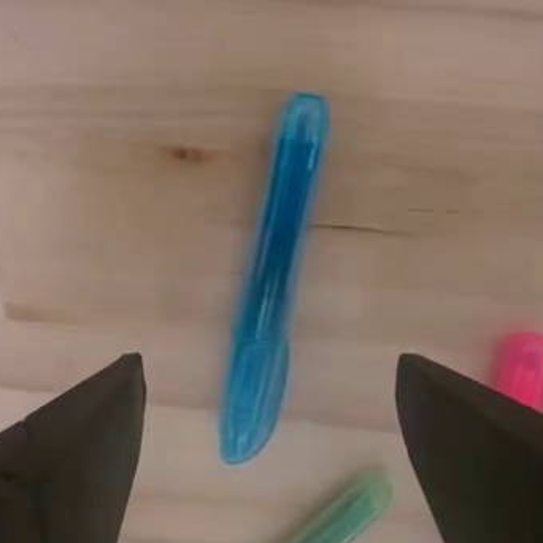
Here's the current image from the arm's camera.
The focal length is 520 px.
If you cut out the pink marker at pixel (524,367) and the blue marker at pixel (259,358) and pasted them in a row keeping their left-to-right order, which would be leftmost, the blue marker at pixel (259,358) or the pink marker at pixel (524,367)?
the blue marker

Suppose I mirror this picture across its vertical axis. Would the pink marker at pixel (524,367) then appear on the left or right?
left

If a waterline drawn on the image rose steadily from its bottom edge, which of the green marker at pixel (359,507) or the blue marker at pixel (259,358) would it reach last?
the blue marker

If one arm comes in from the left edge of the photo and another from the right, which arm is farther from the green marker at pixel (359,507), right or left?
left

